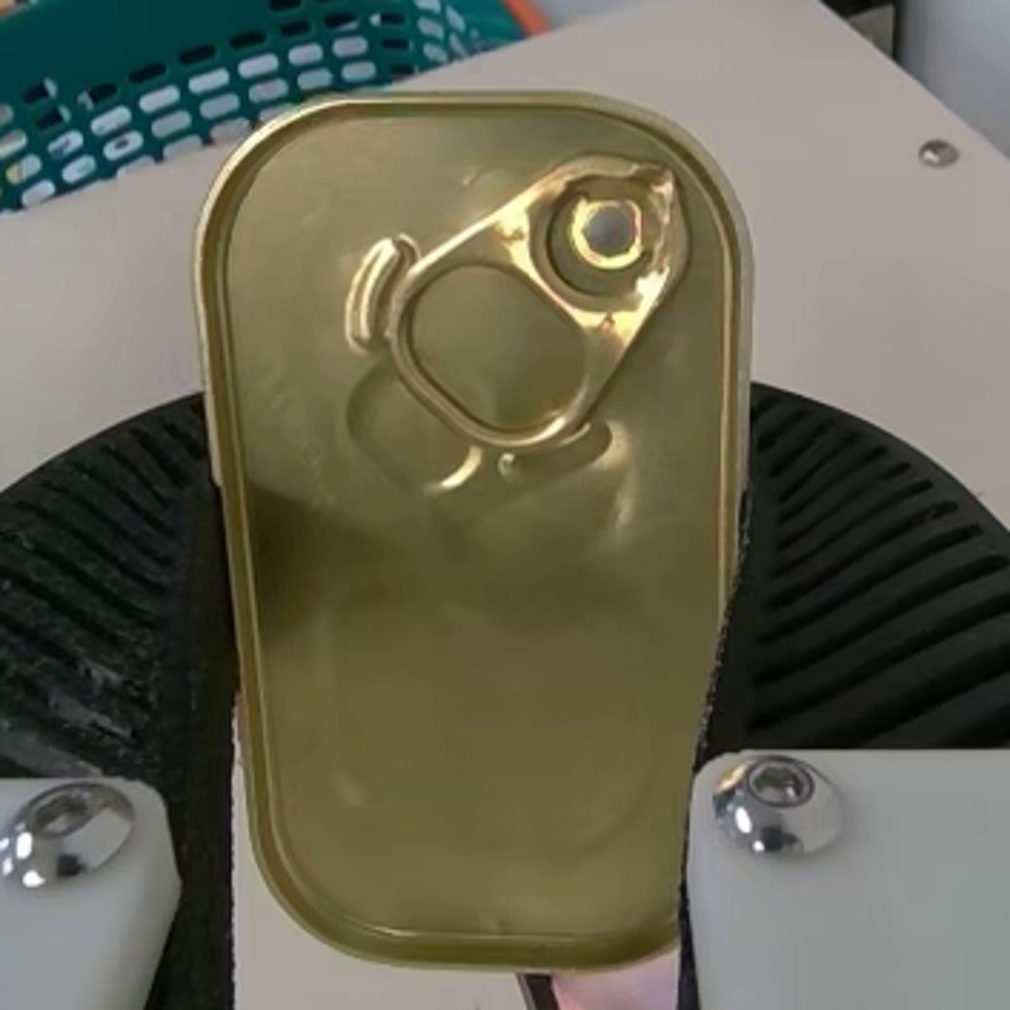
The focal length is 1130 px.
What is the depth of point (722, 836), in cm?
6.2
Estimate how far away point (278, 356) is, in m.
0.103
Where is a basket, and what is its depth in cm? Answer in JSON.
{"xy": [158, 58], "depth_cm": 70.2}
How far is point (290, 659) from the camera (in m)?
0.108
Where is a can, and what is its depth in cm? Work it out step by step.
Pixel: (476, 296)
Edges: (473, 95), (473, 965)
Size in pixels = 965 - 95 = 870 px
Actual size ≈ 8.5 cm
Depth = focal length * actual size / size in pixels = 1130 * 8.5 / 870 = 11.0 cm
